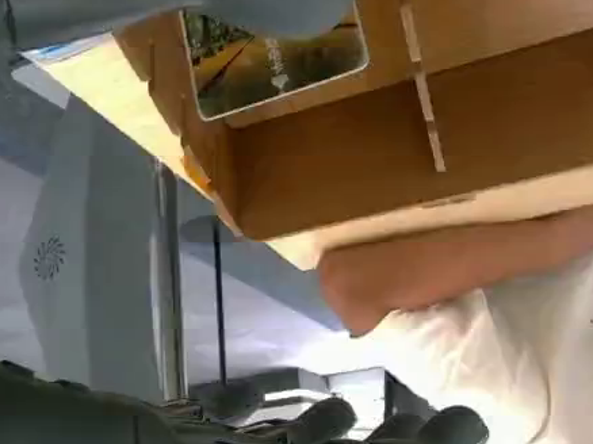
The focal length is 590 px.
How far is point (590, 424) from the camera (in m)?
0.66
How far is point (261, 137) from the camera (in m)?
0.30
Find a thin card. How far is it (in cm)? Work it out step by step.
Location: (251, 69)
Edges: (191, 67), (364, 39)
Apparent span = sqrt((364 - 191)^2 + (67 - 39)^2) = 175 px
True span ≈ 5.5 cm
Depth = focal length * true span / apparent span = 590 * 5.5 / 175 = 18.5 cm
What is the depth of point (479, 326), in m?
0.64
